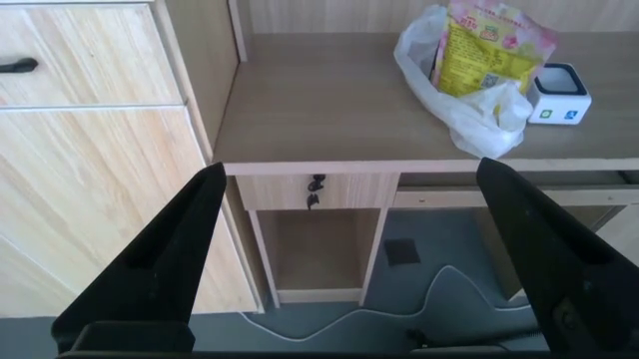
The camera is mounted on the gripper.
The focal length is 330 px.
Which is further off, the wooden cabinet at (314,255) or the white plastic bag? wooden cabinet
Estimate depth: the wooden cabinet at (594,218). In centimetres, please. 73.9
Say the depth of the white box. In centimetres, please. 56.5
